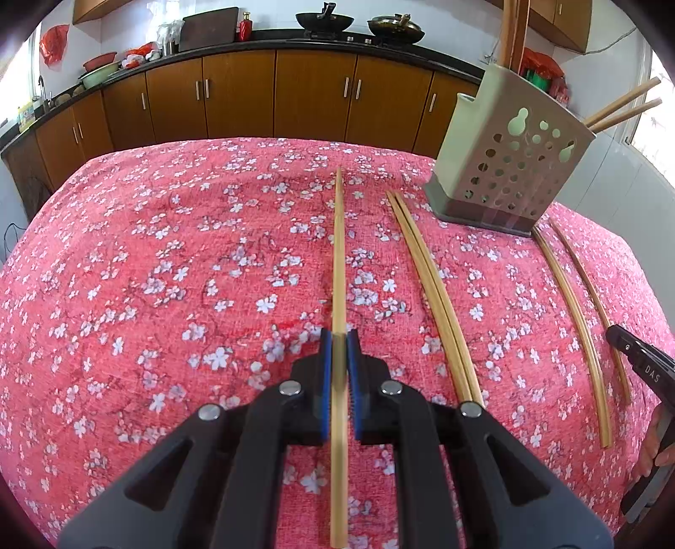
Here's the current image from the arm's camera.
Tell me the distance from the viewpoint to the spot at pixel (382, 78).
Its depth is about 37.8 inches.
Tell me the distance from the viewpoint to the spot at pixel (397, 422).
Its depth is about 2.5 inches.
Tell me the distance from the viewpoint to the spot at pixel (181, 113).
Its depth is about 40.2 inches.
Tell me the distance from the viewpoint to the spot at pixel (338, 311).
Its depth is about 5.3 inches.
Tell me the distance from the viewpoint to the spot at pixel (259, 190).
Its depth is about 7.9 inches.
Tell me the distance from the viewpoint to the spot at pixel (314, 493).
Its depth is about 3.2 inches.
